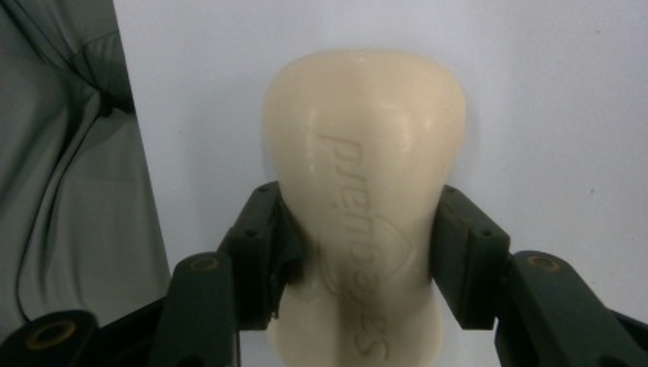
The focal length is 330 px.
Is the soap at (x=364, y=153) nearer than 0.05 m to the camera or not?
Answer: No.
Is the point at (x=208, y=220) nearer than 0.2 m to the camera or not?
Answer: Yes.
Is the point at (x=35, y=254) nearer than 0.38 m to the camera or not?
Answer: Yes.
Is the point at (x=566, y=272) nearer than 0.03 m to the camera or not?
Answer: No.
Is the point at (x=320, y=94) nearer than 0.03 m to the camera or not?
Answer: No.
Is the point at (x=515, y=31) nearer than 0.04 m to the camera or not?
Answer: No.
